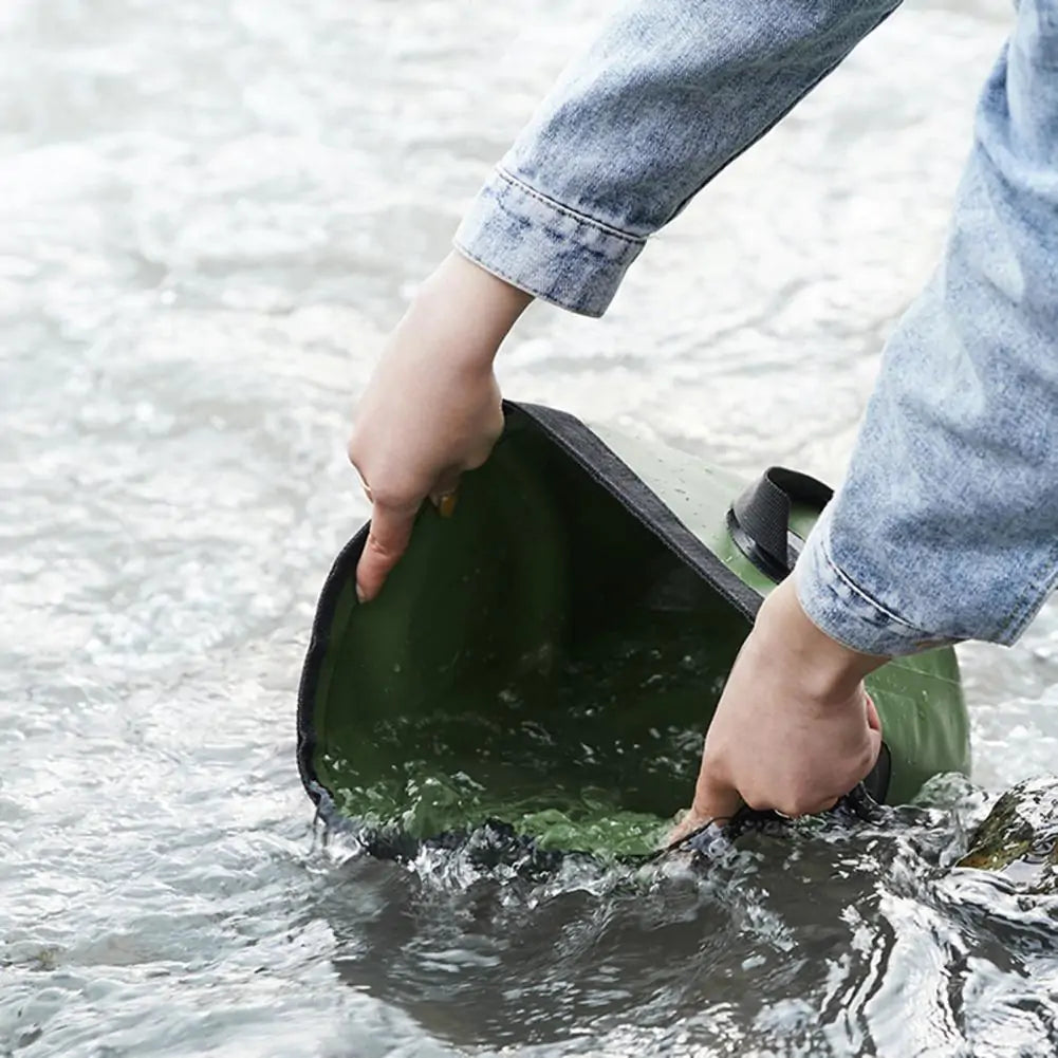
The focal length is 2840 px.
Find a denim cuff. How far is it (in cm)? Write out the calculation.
Location: (545, 246)
Opposite edges: (468, 210), (619, 280)
Size in the image = √((619 − 468)² + (280 − 210)²) = 166 px
Physical size ≈ 8.9 cm
Depth = focal length × physical size ÷ size in the image = 2840 × 8.9 ÷ 166 = 152.3 cm
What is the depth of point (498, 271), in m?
1.53
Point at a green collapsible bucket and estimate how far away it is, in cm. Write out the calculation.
Location: (569, 647)
Opposite edges: (298, 705), (949, 652)
Size in the image = √((949 − 298)² + (705 − 652)²) = 653 px
Physical size ≈ 39.9 cm
Depth = focal length × physical size ÷ size in the image = 2840 × 39.9 ÷ 653 = 173.5 cm
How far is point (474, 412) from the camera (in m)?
1.59
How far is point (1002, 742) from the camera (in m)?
2.00
